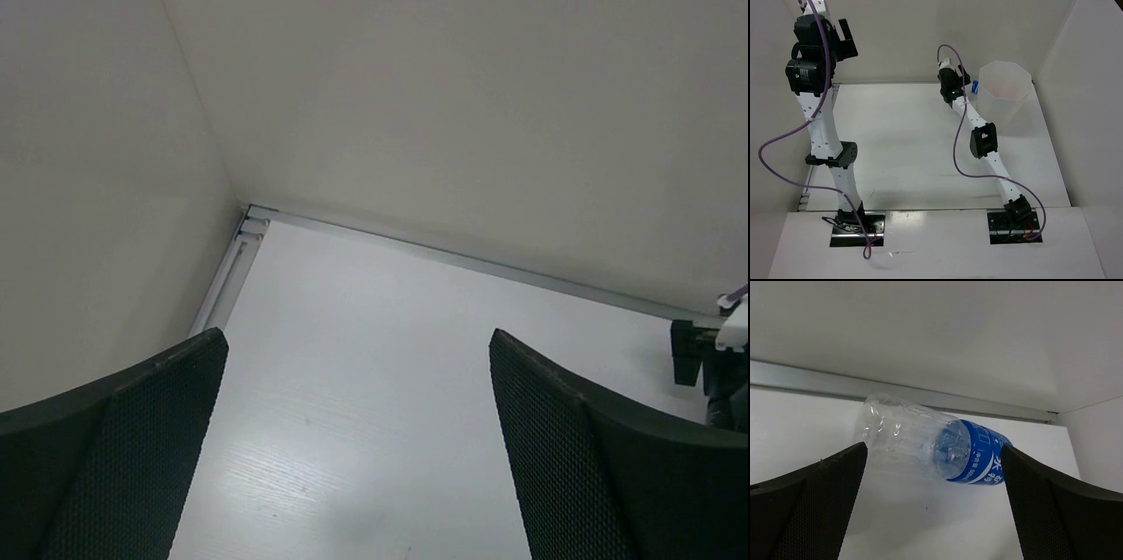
The depth at the table at (374,385) is 62.8cm.
The distance from the camera to the spot at pixel (47,293) is 39.9cm.
The distance from the camera to the spot at pixel (546,43) minus the distance to the spot at pixel (29,81) comes out to 5.8cm.
The range from the camera to the spot at pixel (441,394) is 62.7cm.
Seen from the camera, the spot at pixel (72,381) lies at a depth of 46.0cm.
The depth at the spot at pixel (364,288) is 69.3cm.
The distance from the camera to the spot at pixel (609,94) is 41.7cm.
Measured in 3D, the distance from the table at (374,385) to the spot at pixel (441,394) is 9.2cm.
